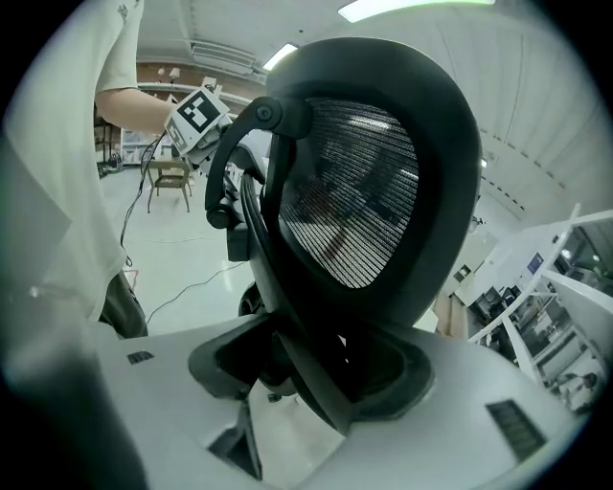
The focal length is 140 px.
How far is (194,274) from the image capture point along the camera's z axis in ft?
3.441

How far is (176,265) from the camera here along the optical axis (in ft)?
3.344

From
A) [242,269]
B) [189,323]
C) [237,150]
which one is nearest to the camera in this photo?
[237,150]

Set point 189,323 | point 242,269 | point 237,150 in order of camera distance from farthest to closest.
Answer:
point 242,269
point 189,323
point 237,150

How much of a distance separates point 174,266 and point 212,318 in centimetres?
60.8

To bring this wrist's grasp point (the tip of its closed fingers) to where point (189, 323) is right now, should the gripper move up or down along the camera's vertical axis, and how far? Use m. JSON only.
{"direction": "down", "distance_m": 0.488}

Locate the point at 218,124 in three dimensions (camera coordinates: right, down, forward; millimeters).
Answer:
(-135, -184, 162)

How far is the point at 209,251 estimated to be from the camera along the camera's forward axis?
1300mm

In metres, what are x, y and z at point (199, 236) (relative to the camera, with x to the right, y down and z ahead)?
(-1.185, -0.093, 1.380)

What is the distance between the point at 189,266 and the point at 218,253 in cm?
32.1

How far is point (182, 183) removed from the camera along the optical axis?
139.2cm

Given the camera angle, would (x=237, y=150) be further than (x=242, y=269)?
No

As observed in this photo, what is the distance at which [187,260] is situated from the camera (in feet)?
3.624

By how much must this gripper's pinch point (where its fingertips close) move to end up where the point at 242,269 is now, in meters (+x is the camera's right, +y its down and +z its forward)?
(-0.610, 0.178, 1.200)

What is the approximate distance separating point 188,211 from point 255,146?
203.3cm

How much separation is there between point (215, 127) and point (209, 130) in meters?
0.012

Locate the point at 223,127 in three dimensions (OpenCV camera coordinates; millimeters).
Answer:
(-130, -183, 170)

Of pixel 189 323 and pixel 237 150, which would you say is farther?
pixel 189 323

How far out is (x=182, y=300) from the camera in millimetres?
843

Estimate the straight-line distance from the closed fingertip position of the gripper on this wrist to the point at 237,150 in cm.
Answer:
29.3

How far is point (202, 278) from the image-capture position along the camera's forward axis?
105.8 cm

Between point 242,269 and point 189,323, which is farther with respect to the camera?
point 242,269

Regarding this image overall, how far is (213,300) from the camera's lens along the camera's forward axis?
0.958 metres

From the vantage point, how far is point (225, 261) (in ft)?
4.220

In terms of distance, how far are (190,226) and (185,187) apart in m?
0.538

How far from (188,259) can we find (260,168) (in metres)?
1.350
